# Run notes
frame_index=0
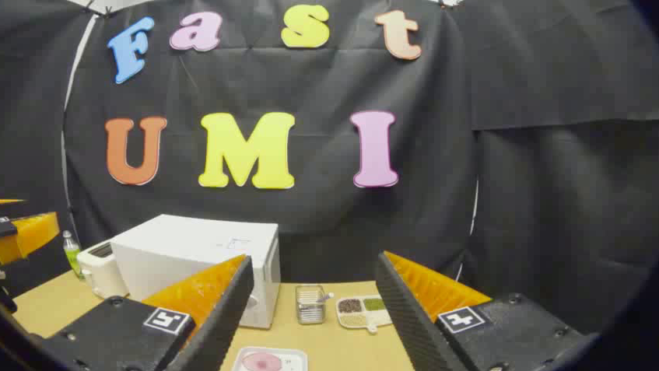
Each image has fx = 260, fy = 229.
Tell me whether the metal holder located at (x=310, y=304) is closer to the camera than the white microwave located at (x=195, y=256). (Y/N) N
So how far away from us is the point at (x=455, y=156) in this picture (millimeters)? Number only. 923
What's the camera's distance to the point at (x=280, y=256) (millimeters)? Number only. 899
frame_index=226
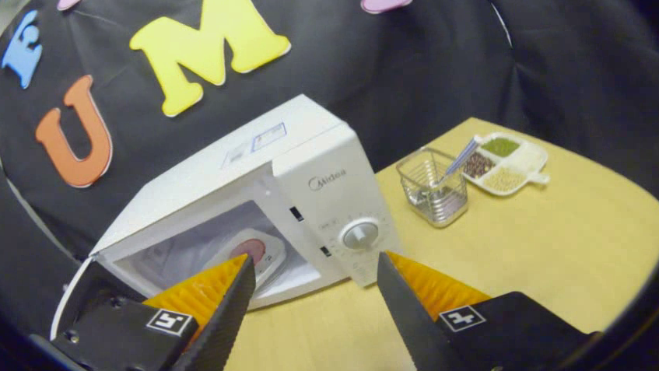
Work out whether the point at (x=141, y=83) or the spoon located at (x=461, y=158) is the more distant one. point at (x=141, y=83)
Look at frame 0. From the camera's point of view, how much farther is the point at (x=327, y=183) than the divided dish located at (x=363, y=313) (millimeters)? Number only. 280
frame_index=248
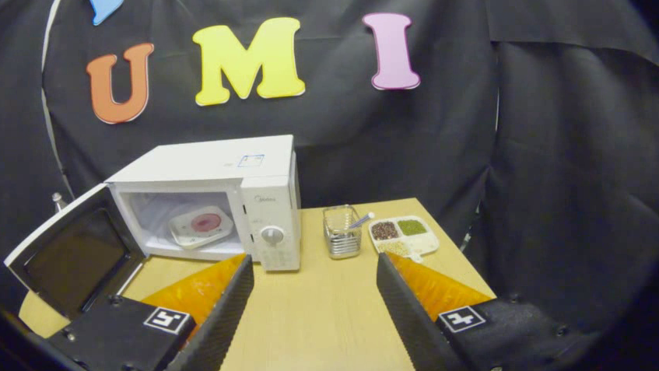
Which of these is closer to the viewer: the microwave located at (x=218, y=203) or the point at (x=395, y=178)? microwave located at (x=218, y=203)
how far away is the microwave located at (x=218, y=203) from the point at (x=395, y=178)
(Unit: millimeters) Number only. 598
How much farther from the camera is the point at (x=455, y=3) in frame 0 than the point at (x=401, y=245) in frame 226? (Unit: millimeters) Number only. 552
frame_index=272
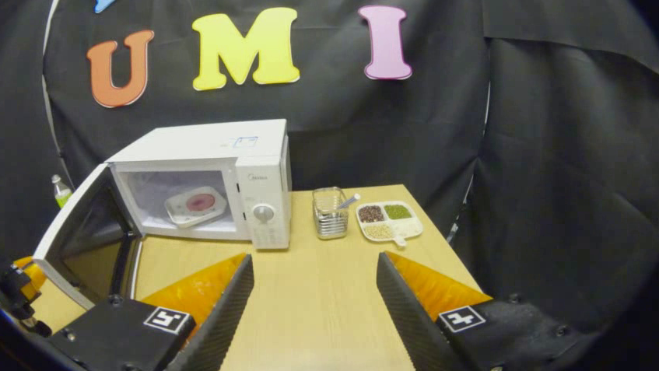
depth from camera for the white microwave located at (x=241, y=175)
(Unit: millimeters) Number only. 429
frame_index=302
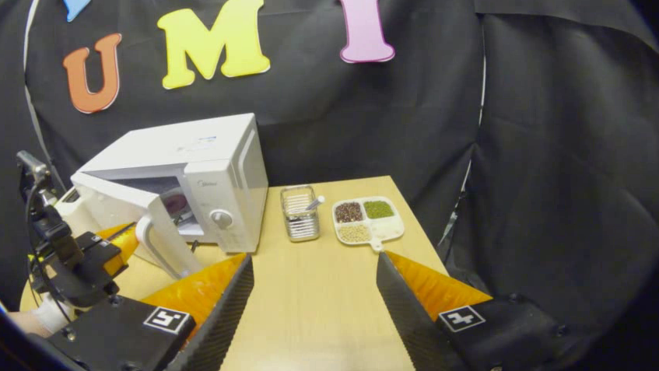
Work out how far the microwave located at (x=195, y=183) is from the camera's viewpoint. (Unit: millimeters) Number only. 382
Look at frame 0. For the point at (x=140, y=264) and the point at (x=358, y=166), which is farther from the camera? point at (x=358, y=166)
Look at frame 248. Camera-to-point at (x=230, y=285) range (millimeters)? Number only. 107
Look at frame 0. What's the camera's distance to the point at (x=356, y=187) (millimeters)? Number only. 900
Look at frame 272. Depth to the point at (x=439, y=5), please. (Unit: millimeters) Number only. 623
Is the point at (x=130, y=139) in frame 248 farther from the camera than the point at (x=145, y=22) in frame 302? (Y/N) Y
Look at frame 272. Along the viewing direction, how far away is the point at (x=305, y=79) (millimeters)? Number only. 728
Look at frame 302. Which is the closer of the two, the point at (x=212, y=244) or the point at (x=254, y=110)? point at (x=212, y=244)
